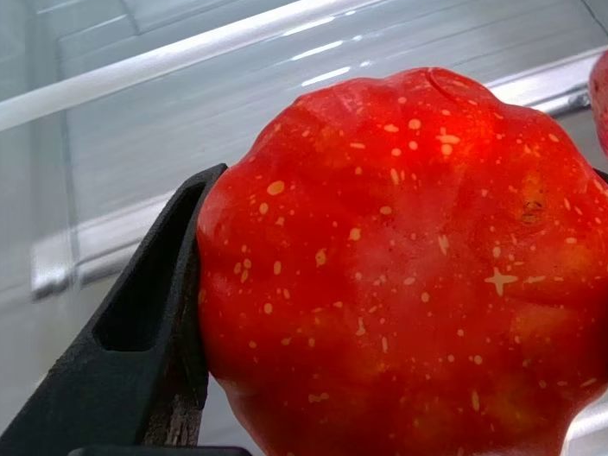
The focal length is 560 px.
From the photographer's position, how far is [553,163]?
8.2cm

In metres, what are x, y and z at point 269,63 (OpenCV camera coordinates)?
(-0.022, -0.107, 0.362)

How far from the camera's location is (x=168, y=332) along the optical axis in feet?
0.253

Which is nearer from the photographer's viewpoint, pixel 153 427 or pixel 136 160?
pixel 153 427

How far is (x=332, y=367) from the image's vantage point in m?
0.078

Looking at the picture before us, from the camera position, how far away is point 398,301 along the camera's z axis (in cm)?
7.7

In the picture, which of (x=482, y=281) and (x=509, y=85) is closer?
(x=482, y=281)

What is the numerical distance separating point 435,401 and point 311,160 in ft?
0.129

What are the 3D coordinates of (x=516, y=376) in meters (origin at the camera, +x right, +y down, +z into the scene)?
(0.030, 0.021, 0.078)

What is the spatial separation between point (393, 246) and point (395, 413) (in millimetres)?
23

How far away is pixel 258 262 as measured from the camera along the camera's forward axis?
8.2cm

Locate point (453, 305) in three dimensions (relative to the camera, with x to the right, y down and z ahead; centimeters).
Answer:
(2.1, 1.1, 7.7)

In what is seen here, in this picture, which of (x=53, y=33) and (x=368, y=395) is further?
(x=53, y=33)

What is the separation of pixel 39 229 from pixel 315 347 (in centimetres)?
33.4

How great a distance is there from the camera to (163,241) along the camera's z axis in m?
0.094

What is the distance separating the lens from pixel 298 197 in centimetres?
8.2

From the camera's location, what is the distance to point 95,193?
1.197ft

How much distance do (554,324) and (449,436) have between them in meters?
0.022

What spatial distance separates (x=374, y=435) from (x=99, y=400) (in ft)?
0.118

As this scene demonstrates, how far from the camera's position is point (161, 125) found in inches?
14.25

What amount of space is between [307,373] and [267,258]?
17 mm
